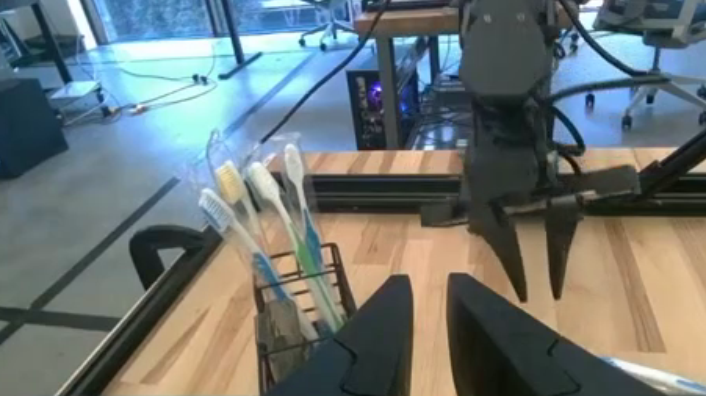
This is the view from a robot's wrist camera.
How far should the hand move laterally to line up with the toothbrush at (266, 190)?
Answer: 4.1 inches to the left
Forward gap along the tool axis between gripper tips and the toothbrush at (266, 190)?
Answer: ~10.8 inches
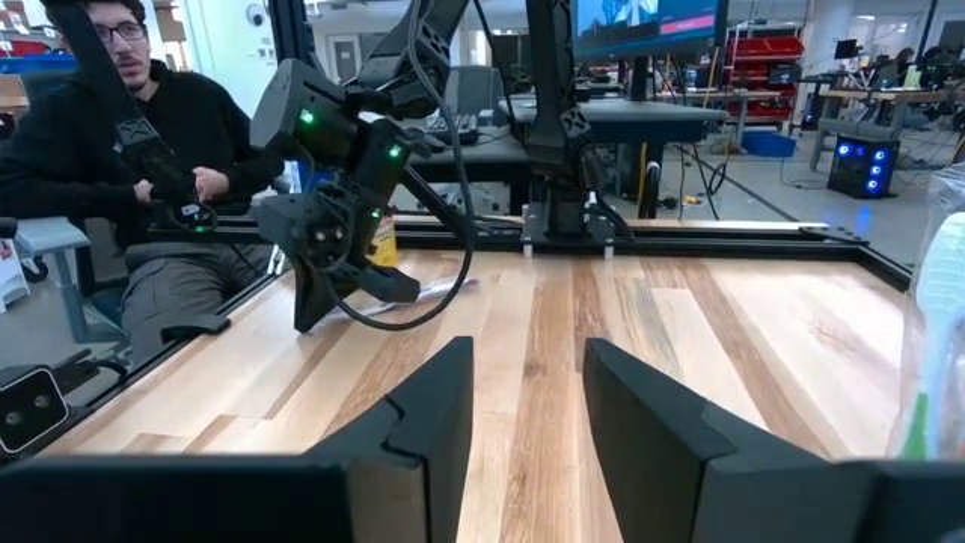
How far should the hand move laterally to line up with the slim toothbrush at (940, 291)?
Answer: 5.0 inches to the right
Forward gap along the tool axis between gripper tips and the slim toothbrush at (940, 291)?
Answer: ~1.6 inches
